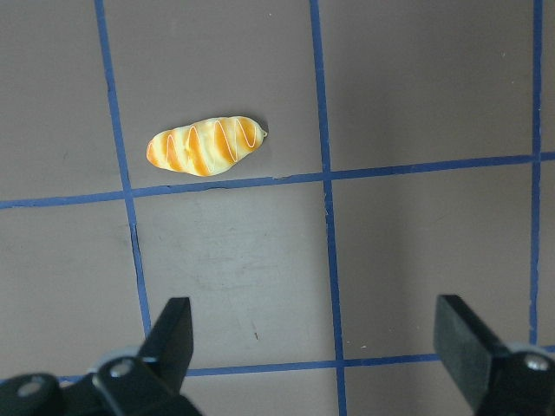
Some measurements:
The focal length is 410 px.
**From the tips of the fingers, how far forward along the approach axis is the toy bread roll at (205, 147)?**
29.4 cm

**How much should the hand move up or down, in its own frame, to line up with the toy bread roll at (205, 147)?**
4.3 cm up

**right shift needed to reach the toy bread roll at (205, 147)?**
Nope

